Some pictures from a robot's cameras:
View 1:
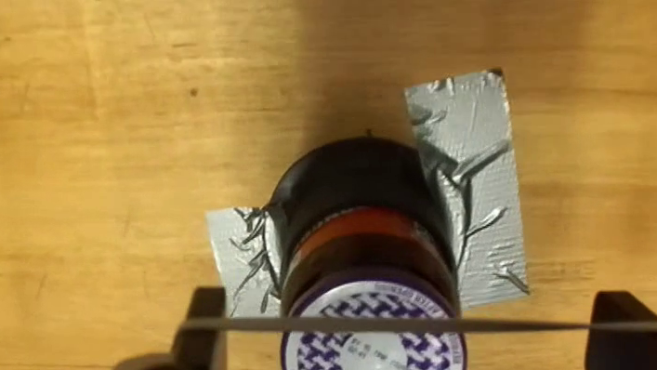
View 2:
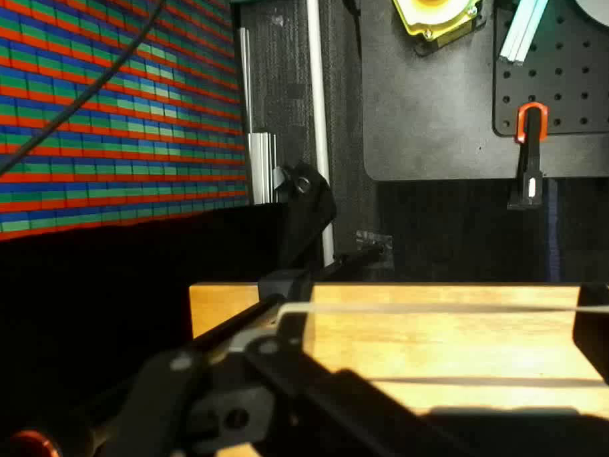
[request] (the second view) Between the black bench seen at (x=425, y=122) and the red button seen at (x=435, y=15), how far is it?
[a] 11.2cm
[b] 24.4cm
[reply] [a]
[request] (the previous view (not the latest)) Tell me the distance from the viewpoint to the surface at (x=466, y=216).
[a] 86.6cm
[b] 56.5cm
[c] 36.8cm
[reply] [c]
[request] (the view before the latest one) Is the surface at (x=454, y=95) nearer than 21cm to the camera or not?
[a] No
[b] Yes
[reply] [a]
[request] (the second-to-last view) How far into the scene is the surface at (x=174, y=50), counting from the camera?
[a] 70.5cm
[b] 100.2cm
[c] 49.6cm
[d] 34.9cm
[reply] [d]
